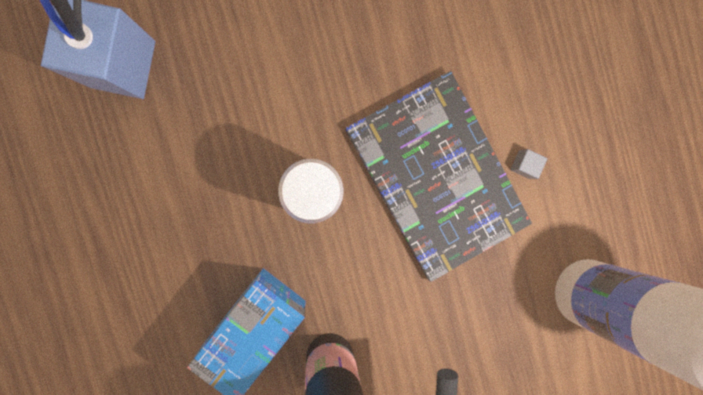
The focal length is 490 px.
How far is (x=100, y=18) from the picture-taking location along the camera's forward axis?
485 millimetres

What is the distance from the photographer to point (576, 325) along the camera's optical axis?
652 millimetres

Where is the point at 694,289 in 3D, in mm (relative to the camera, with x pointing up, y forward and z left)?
(-87, 463, -324)

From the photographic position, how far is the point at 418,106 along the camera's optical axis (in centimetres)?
61.0

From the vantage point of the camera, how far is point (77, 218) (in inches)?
23.52

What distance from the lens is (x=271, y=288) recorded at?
0.55 m

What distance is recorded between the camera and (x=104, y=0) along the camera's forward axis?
59.4cm

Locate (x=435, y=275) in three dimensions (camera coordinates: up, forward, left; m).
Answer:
(-0.098, 0.617, -0.105)

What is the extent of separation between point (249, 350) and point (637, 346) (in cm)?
40.1

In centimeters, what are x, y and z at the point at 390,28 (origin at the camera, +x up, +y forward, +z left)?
(21.4, 62.3, -4.9)

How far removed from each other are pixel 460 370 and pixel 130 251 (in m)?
0.45

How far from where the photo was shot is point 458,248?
618 millimetres

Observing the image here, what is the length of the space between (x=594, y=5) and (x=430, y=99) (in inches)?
10.12

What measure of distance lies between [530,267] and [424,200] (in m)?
0.17

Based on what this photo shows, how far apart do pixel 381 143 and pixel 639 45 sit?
37.2cm

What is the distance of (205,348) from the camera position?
53.3 cm

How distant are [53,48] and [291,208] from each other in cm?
28.1

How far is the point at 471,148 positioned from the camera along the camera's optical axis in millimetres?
617
